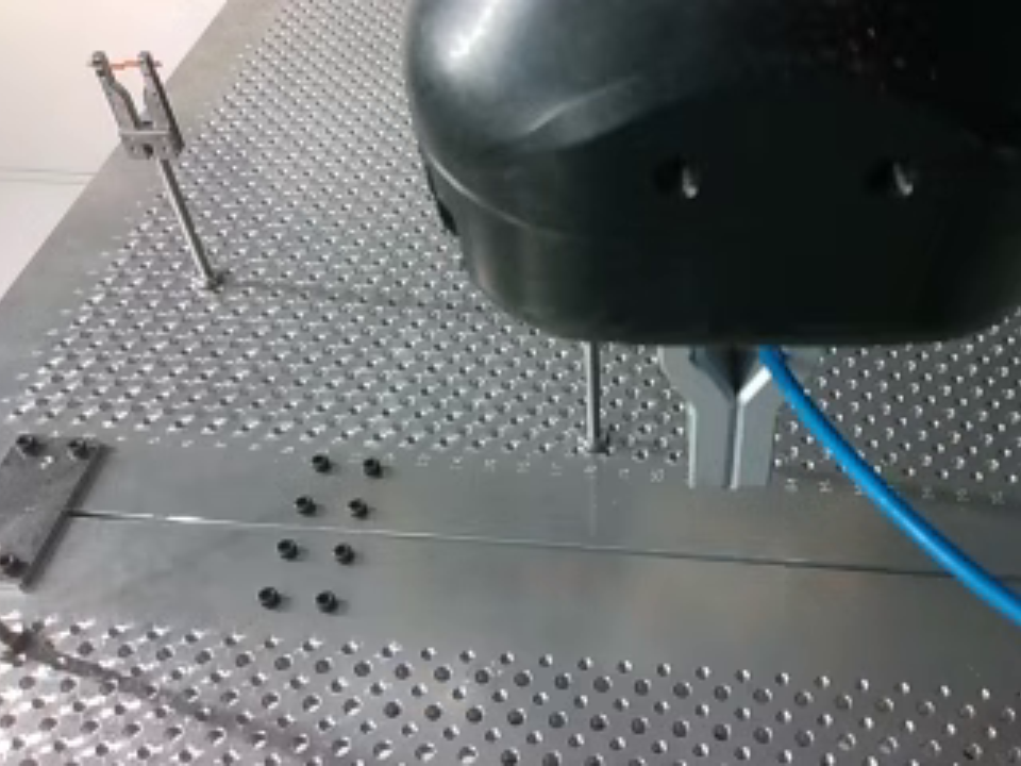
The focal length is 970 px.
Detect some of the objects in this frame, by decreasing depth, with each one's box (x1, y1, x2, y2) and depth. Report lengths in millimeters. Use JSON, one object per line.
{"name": "metal post", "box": [156, 160, 220, 287], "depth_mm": 616}
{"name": "metal clamp", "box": [93, 51, 223, 290], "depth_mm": 586}
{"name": "metal post", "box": [584, 342, 606, 453], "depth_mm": 584}

